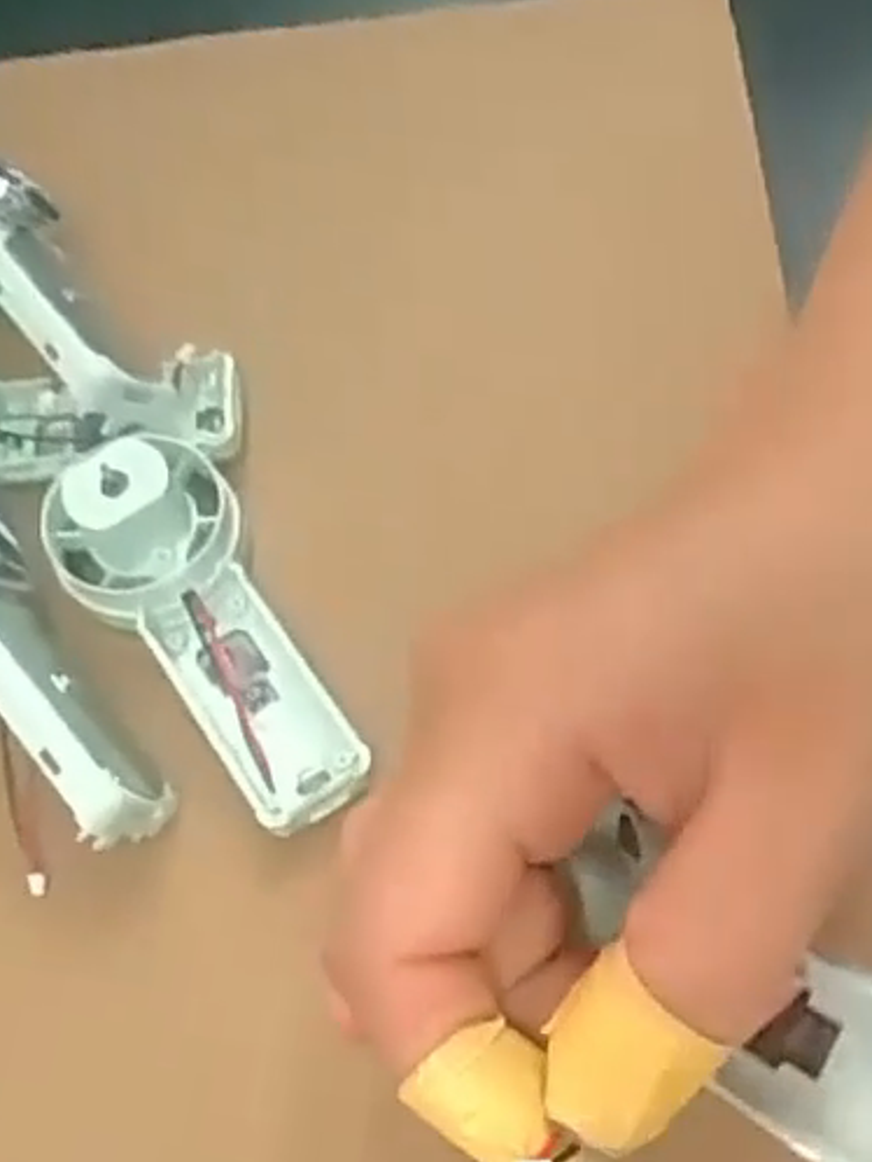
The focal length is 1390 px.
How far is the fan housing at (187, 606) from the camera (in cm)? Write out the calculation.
Edge pixels: (96, 446), (322, 822)
Real span ≈ 8.7 cm
Span in the image = sqrt((322 - 96)^2 + (822 - 446)^2) = 439 px
Depth = focal length * real span / span in the image = 1390 * 8.7 / 439 = 27.5 cm
